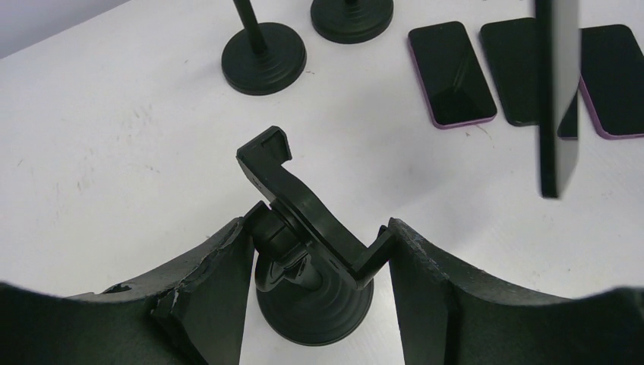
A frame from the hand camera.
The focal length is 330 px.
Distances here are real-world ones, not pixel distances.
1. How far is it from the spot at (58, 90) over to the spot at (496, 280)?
roughly 60.1 centimetres
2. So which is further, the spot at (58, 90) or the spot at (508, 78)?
the spot at (58, 90)
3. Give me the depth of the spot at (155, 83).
roughly 45.2 centimetres
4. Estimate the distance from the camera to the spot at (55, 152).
roughly 42.8 centimetres
